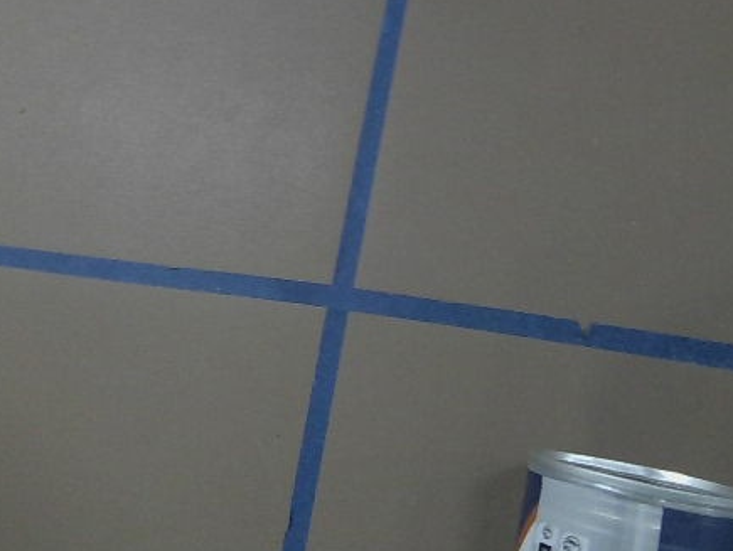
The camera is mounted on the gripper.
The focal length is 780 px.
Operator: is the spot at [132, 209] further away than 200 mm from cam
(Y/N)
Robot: Y
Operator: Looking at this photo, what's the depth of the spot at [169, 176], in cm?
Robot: Approximately 37.2 cm.
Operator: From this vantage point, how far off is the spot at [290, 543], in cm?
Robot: I'd say 32.8 cm.
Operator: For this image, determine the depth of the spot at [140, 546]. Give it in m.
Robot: Maybe 0.346 m.
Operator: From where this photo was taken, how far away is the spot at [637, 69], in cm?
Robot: Estimated at 32.1 cm.
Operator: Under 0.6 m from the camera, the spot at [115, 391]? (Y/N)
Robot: Y
